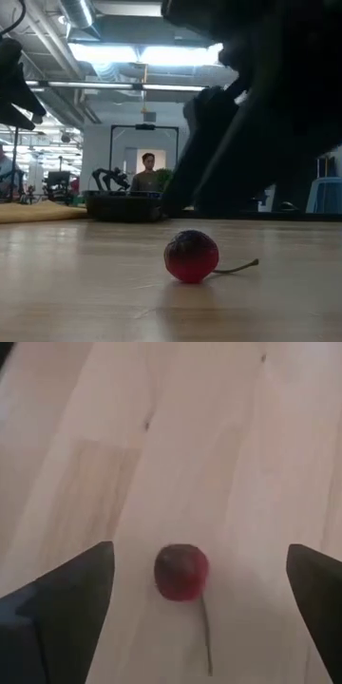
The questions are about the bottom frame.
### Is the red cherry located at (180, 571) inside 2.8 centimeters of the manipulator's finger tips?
Yes

